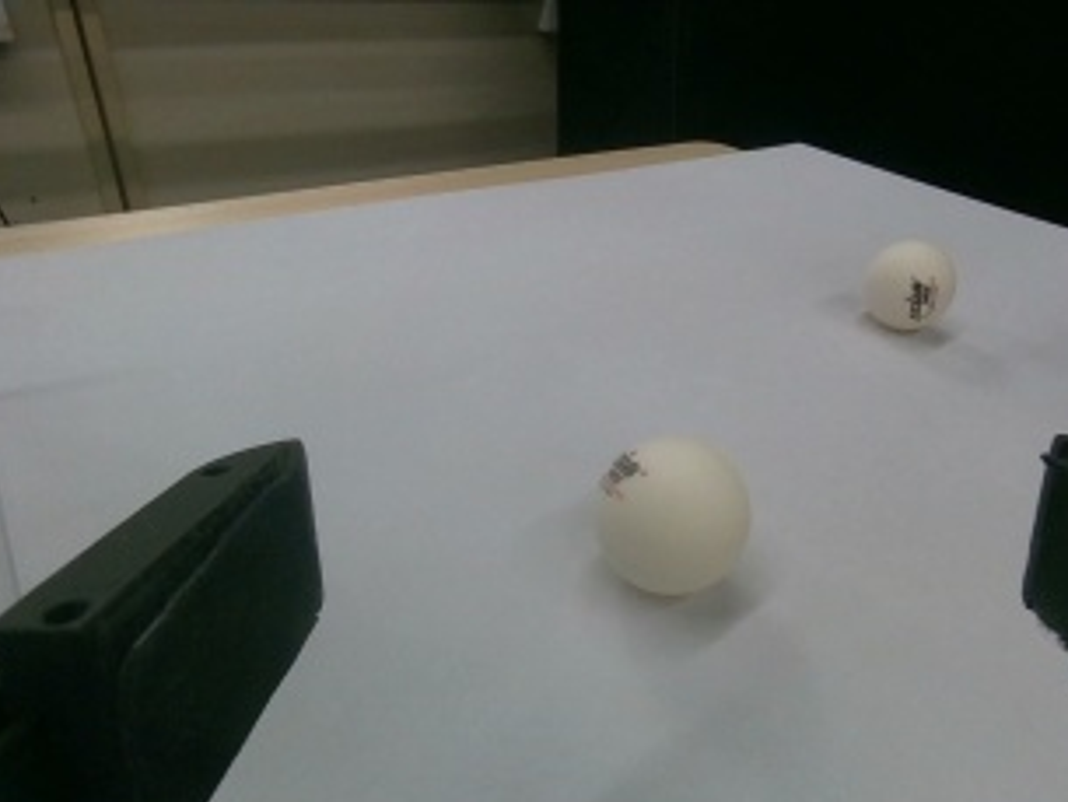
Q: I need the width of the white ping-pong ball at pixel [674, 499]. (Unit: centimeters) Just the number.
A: 3.6
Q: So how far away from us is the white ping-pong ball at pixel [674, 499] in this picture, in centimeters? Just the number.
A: 17.9
